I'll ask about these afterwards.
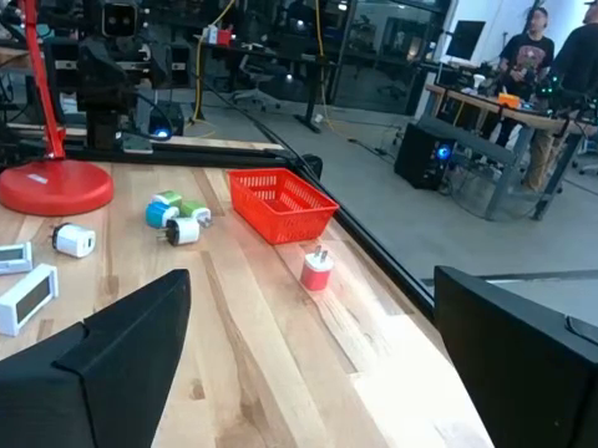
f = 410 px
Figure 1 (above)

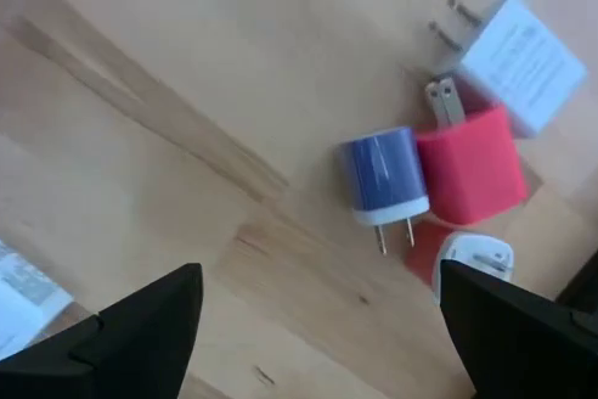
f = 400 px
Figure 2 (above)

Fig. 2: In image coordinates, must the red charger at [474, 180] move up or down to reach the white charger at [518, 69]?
up
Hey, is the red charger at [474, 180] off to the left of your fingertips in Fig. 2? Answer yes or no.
no
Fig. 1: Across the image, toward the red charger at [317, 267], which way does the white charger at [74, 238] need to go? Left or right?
right
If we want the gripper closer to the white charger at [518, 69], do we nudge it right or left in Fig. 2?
right
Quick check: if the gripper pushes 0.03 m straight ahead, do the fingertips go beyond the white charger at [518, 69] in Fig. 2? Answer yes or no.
no
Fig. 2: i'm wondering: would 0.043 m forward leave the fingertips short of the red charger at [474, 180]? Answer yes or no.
yes
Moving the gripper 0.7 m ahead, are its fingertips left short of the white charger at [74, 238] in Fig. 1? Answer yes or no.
no
